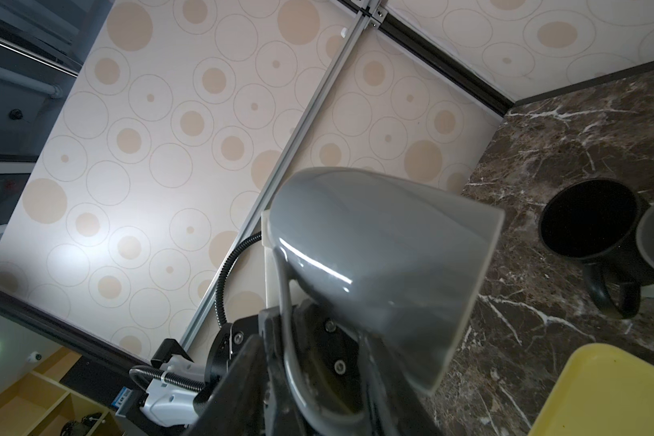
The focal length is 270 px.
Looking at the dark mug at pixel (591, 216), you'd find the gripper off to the left in this shot.
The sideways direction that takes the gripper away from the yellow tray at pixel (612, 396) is left.
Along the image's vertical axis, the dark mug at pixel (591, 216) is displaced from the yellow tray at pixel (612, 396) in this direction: up.
